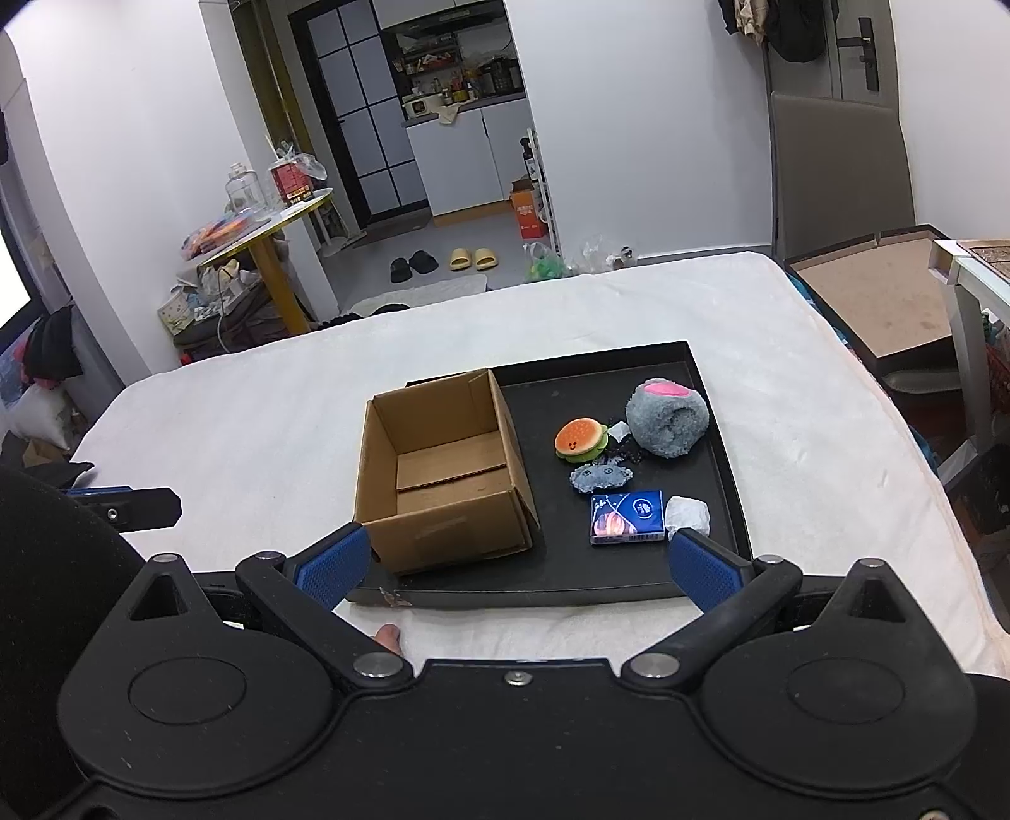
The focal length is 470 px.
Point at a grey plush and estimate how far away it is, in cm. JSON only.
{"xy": [668, 425], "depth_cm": 48.1}
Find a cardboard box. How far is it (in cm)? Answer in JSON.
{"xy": [443, 485], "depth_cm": 54.3}
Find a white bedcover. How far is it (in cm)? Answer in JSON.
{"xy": [254, 436], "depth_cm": 75.1}
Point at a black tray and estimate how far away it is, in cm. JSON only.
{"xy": [562, 571], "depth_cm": 43.7}
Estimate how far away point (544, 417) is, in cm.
60.7
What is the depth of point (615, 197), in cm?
162.8
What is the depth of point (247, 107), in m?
1.420
